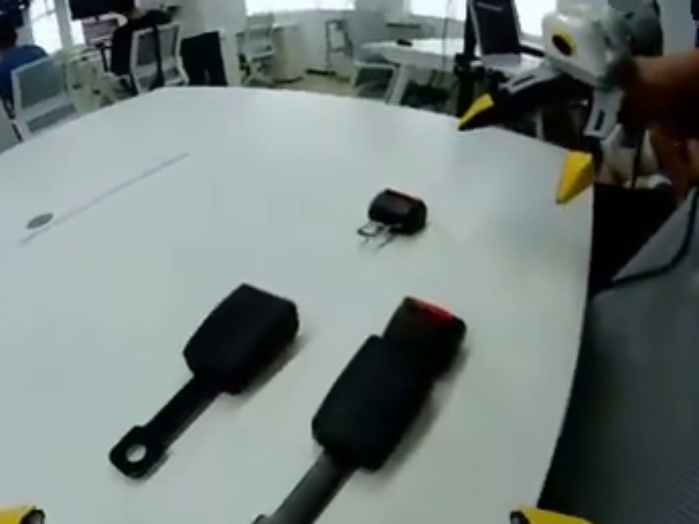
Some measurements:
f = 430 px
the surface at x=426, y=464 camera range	22.4 centimeters
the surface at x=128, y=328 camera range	29.9 centimeters
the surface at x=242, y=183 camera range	52.1 centimeters
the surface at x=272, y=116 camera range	79.3 centimeters
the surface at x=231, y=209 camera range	45.9 centimeters
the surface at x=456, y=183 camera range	54.4 centimeters
